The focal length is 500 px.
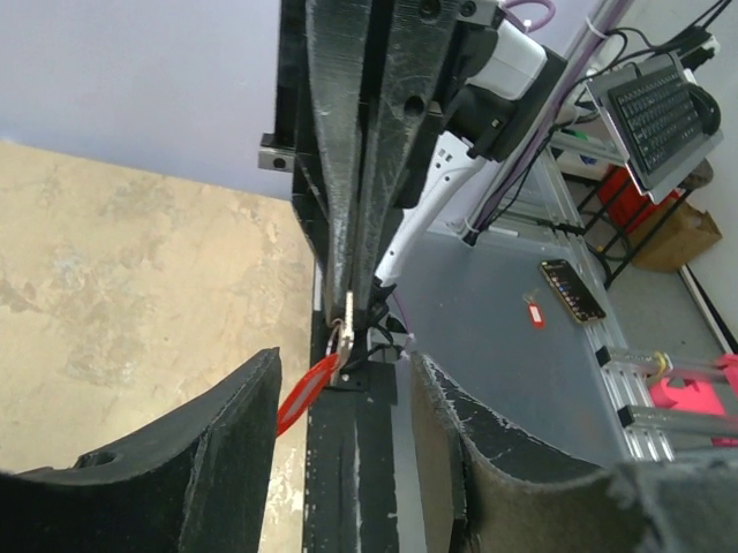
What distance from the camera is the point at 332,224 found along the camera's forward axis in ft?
0.58

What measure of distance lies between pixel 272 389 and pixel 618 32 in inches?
29.58

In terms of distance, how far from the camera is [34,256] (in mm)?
666

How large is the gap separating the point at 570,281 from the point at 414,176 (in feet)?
2.72

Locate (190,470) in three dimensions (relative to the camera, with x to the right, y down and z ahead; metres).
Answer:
(-0.026, 0.028, 0.071)

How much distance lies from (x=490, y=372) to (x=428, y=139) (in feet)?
2.04

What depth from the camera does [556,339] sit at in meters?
0.87

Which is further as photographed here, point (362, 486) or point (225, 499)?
point (362, 486)

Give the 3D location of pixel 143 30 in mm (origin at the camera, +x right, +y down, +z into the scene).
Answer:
(-317, -345, 693)

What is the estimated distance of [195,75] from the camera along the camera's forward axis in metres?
0.74

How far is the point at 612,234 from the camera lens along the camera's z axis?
2454 mm

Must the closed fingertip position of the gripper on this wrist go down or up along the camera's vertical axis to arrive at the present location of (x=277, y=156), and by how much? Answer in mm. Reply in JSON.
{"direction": "up", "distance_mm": 81}

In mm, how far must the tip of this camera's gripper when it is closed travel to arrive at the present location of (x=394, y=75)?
101

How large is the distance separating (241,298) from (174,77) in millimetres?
349

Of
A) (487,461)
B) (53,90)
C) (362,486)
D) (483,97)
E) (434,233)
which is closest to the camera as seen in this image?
(487,461)

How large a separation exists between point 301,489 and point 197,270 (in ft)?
1.15

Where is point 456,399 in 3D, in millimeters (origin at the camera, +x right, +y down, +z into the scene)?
(18, 25, 102)

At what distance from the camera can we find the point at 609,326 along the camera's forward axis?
0.93 m

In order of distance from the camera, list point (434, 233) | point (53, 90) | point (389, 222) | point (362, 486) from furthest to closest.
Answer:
point (434, 233) > point (53, 90) > point (362, 486) > point (389, 222)

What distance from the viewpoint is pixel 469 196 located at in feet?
3.01

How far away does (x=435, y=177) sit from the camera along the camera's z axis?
572mm

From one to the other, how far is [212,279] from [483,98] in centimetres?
45.4

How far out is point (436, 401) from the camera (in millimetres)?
101

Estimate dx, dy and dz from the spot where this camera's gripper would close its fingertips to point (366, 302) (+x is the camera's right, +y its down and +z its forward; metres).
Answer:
(0.006, -0.016, 0.027)

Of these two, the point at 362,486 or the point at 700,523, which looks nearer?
the point at 700,523

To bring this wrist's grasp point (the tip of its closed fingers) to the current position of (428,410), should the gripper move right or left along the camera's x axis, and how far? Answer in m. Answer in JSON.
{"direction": "right", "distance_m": 0.020}
